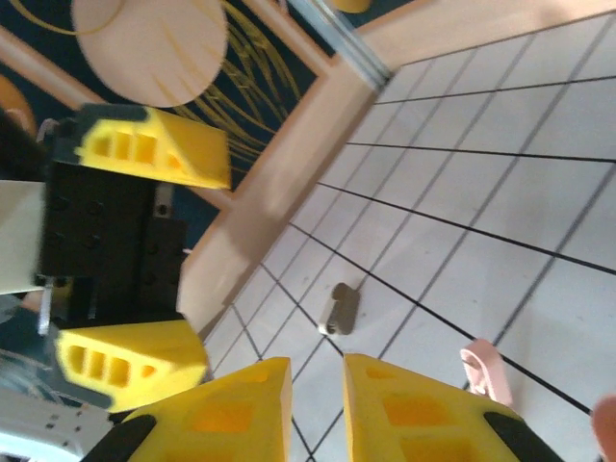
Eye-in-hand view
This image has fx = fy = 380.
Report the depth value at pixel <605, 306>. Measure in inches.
Looks like 10.9 in.
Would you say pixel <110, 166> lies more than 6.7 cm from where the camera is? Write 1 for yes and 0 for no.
1
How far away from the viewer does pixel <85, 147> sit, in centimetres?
About 15.1 cm from the camera.
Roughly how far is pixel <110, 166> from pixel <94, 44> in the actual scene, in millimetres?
They're about 650 mm apart.
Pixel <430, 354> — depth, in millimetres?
About 366 mm from the camera.
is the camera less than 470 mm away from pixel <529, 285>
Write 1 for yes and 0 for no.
1
